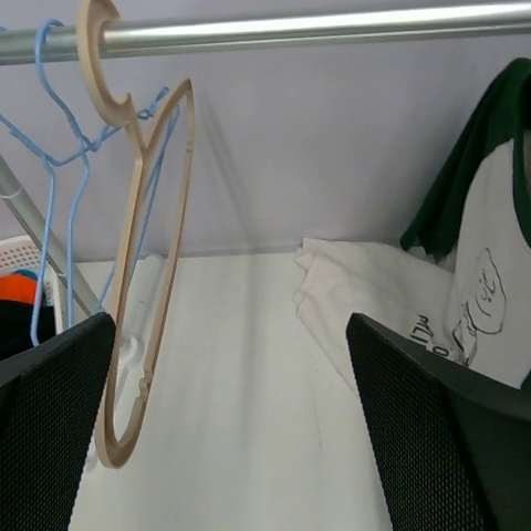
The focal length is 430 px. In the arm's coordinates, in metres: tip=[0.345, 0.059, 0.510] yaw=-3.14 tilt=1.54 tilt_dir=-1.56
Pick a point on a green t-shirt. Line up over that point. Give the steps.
Green t-shirt: pixel (503, 205)
Where the gripper would land: (292, 520)
Offset right in the picture ~ 0.235 m
Offset up in the picture ~ 0.228 m
Picture right, in the arm's axes = (cos(yaw), sin(yaw)) = (cos(-3.14), sin(-3.14)) = (-1.000, -0.002)
Picture up, in the arm's axes = (-sin(yaw), cos(yaw)) = (0.002, -1.000)
Move = offset right * picture right + offset up * picture up = 0.235 * (-1.000, -0.002) + 0.228 * (0.002, -1.000) = (-0.235, -0.228) m
New position = tip + move = (0.345, 0.059) + (-0.235, -0.228) = (0.110, -0.169) m
Length of the move = sqrt((-0.235)**2 + (-0.228)**2) = 0.327 m
Lined up before the move (within 0.02 m)? 0.327 >= 0.02, so no
